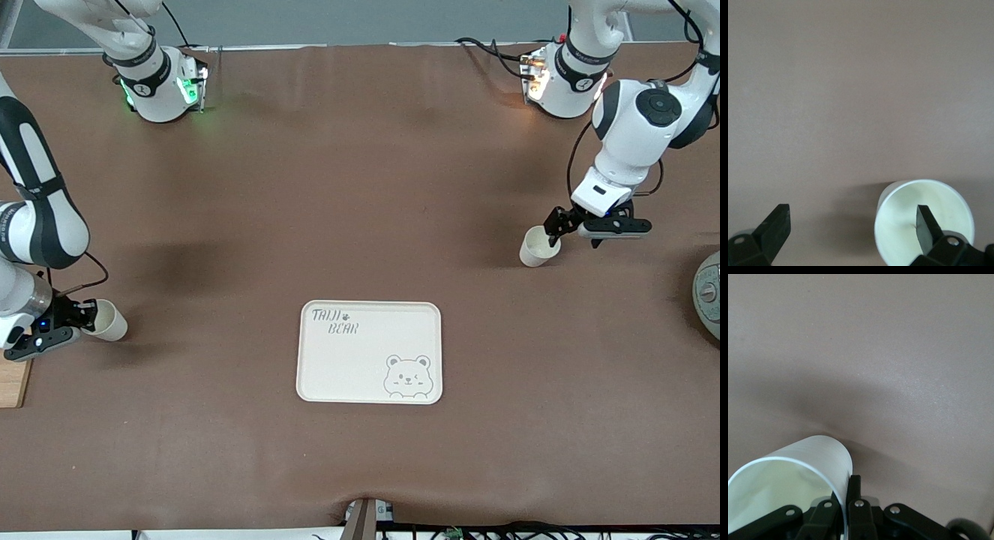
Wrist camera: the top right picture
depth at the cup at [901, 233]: 24 centimetres
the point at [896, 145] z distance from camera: 25 centimetres
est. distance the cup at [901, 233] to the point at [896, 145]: 10 centimetres
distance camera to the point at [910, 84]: 26 centimetres
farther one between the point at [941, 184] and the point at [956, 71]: The point at [956, 71]
